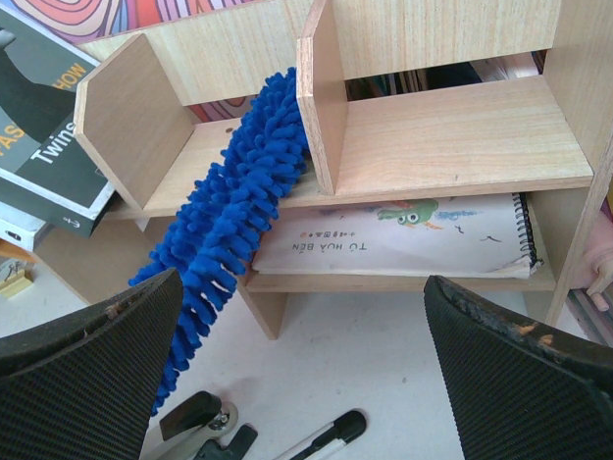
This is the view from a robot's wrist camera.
- Please report the distance between the lens and the black-and-white pen @ 318,442. Answer in millimeters. Roughly is fine. Spell it out.
- four hundred seven millimetres
- what depth is the spot at pixel 260,385 at
Answer in millimeters. Roughly is fine. Spell it out.
- four hundred eighty millimetres
- Please report how much more distance separates the camera from the spot at pixel 118,246 than from the spot at pixel 459,263. Answer in millimeters. Roughly is fine. Spell it out.
- two hundred twenty-four millimetres
- Checking: how far is the black-and-white pen @ 318,442 from the spot at pixel 118,246? Answer in millimeters. Roughly is fine. Spell it out.
- four hundred six millimetres
- How far does the camera sit from the spiral notebook @ 386,236? Answer in millimeters. Roughly is fine. Spell it out.
- four hundred thirteen millimetres
- What's the range from the camera to the shelf @ 300,290? Answer in millimeters. Roughly is fine. Spell it out.
- four hundred twenty-two millimetres
- The spot at pixel 153,32 vs the spot at pixel 429,76, which is nearer the lens?
- the spot at pixel 153,32
- Guess how far the spot at pixel 283,54 is from the lens. Answer in millimeters. Roughly is fine. Spell it out.
- three hundred seventy-two millimetres
